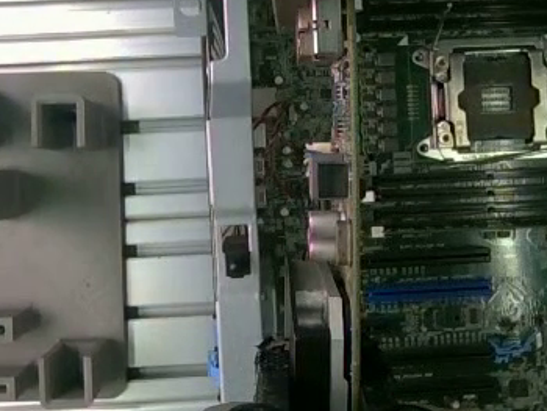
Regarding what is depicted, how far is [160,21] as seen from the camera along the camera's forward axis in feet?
1.288

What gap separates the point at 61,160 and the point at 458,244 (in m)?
0.255

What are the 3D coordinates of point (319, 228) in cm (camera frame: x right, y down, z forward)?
(1.2, 0.6, 15.7)

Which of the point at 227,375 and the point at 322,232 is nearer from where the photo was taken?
the point at 322,232

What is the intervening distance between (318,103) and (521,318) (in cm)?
18.5

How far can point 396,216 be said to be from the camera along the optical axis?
1.240 feet

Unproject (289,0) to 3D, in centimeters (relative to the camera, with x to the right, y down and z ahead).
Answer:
(0.4, -5.0, 14.8)

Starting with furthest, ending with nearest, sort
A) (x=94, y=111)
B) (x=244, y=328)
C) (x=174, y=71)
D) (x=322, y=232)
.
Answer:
(x=174, y=71) > (x=94, y=111) > (x=244, y=328) > (x=322, y=232)

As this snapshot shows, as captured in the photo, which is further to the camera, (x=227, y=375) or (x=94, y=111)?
(x=94, y=111)

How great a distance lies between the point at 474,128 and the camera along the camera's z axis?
375mm

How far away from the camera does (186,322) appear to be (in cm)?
40.3

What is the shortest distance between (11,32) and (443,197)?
0.962 feet

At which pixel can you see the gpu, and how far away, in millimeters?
(322, 318), 139 millimeters

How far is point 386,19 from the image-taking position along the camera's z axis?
1.219 feet

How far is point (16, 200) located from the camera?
38.8 centimetres

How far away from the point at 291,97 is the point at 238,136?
156 mm

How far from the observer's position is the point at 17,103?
0.392 metres

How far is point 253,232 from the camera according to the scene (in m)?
0.231
